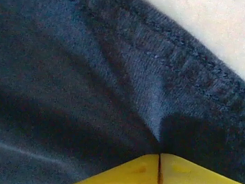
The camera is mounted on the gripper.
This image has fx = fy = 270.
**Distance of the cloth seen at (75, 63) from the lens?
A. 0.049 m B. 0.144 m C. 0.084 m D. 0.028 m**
C.

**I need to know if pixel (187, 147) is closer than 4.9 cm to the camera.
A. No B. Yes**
A.

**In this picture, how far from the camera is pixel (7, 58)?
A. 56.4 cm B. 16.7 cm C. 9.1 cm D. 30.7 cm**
C.

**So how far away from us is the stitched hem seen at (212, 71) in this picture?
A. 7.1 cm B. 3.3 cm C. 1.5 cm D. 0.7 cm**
A.

